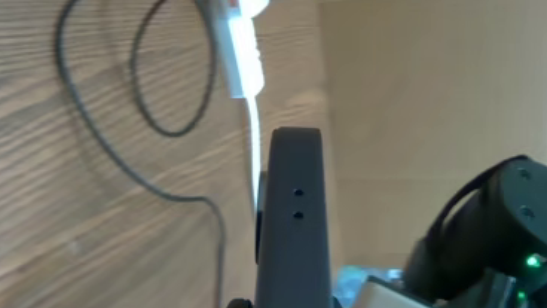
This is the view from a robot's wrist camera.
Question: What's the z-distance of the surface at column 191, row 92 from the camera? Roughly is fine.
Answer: The surface at column 191, row 92 appears at a camera distance of 54 centimetres.

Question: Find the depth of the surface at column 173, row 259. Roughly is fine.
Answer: In camera coordinates, the surface at column 173, row 259 has a depth of 50 centimetres.

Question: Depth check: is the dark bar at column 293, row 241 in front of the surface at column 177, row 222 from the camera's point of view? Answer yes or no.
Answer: yes

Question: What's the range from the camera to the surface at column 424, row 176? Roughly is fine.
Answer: The surface at column 424, row 176 has a depth from the camera of 101 centimetres.

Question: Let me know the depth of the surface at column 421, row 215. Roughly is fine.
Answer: The depth at the surface at column 421, row 215 is 104 centimetres.

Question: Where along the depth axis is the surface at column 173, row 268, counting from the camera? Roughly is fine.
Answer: From where the picture was taken, the surface at column 173, row 268 is about 50 centimetres away.

